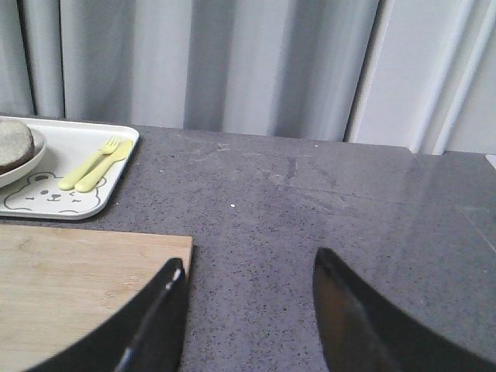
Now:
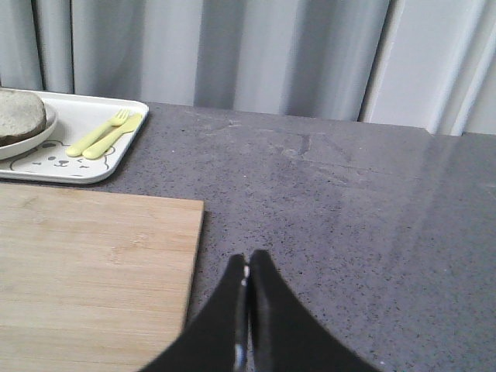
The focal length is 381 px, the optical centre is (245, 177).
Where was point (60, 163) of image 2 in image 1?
[53, 197]
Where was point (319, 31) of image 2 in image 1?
[304, 56]
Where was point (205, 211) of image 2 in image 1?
[194, 246]
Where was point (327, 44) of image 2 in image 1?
[312, 69]
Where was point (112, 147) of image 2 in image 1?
[104, 178]
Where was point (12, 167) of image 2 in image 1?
[5, 203]
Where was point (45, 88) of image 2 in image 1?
[36, 114]
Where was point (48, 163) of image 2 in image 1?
[41, 197]
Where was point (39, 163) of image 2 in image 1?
[32, 198]
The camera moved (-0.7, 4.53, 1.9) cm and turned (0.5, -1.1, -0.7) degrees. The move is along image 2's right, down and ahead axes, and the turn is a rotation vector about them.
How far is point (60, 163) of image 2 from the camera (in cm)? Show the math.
Match in image 1: (53, 197)
Lens distortion: small
With the camera's turn undone = (53, 197) rotated by (-0.5, 1.1, 0.7) degrees = (62, 198)
Shift in y = 198 - 163 = 35 px
Pixels from centre = 198 - 177 = 21 px
Depth = (focal length · move down - pixels from centre · move ahead) / shift = (381 · 4.53 - 21 · 1.9) / 35 = (1725.93 - 39.9) / 35 = 1686.03 / 35 = 48.2 cm
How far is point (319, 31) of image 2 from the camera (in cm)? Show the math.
Match in image 1: (304, 56)
Lens distortion: small
With the camera's turn undone = (304, 56) rotated by (-0.5, 1.1, 0.7) degrees = (313, 60)
Shift in y = 60 - 31 = 29 px
Pixels from centre = 60 - 177 = -117 px
Depth = (focal length · move down - pixels from centre · move ahead) / shift = (381 · 4.53 - (-117) · 1.9) / 29 = (1725.93 - (-222.3)) / 29 = 1948.23 / 29 = 67.2 cm
